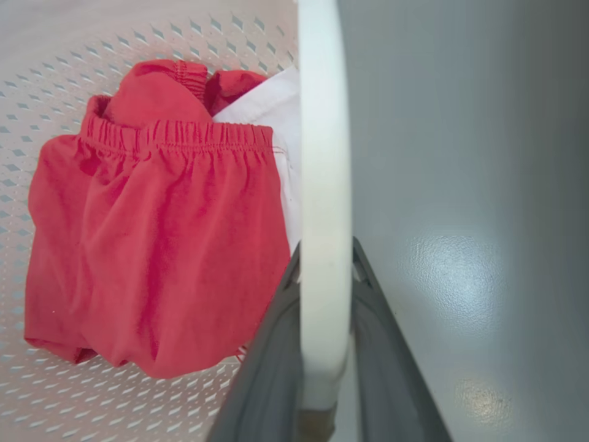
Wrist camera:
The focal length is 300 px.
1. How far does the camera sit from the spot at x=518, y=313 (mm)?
roughly 176 millimetres
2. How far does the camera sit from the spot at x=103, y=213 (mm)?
roughly 174 millimetres
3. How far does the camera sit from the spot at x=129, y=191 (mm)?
roughly 161 millimetres
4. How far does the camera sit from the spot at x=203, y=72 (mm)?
roughly 184 millimetres
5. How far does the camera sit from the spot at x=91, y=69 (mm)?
roughly 206 millimetres
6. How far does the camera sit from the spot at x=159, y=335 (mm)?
roughly 165 millimetres
